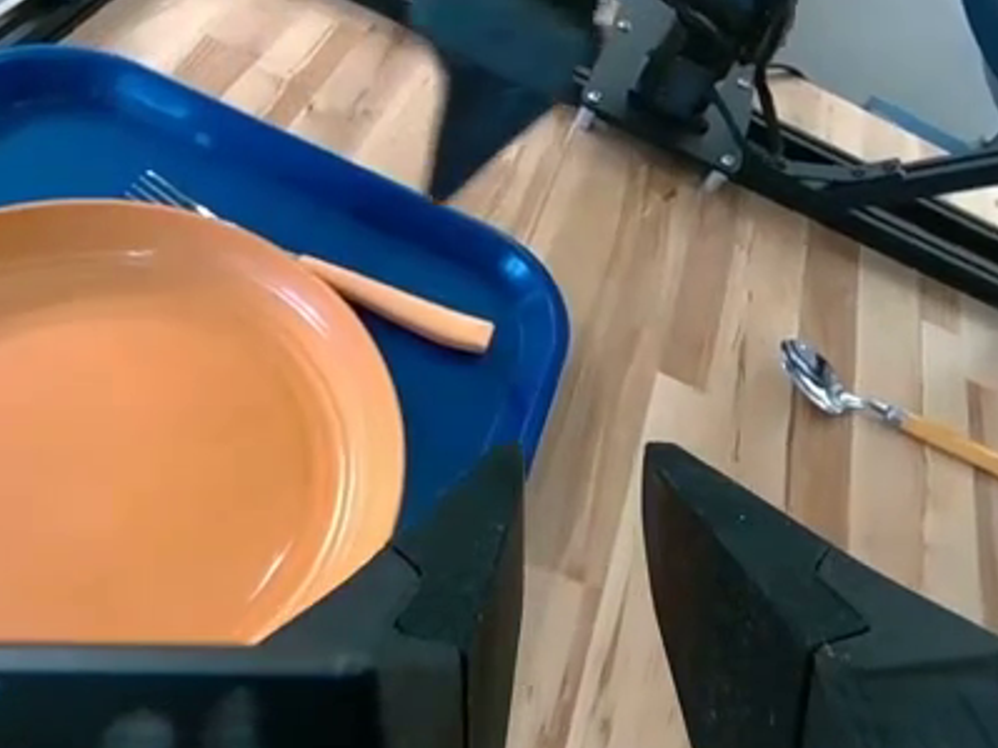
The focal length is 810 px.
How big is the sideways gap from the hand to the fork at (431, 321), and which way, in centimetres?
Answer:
left: 5.9 cm
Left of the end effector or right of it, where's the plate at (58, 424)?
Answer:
left
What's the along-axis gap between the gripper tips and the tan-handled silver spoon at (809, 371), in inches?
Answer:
15.0 in
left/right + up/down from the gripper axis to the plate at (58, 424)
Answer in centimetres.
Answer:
left: 21.3 cm; down: 9.8 cm
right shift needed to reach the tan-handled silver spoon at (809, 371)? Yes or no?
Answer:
yes
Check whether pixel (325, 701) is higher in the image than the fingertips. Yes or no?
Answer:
no
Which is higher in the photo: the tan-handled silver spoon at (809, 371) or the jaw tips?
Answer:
the tan-handled silver spoon at (809, 371)
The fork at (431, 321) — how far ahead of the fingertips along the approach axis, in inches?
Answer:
12.7 in
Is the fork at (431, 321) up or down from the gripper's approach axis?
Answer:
down
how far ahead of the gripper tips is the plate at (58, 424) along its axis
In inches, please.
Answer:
8.8 in
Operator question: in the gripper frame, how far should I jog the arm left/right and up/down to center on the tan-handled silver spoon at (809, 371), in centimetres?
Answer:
right: 17.2 cm; down: 13.6 cm
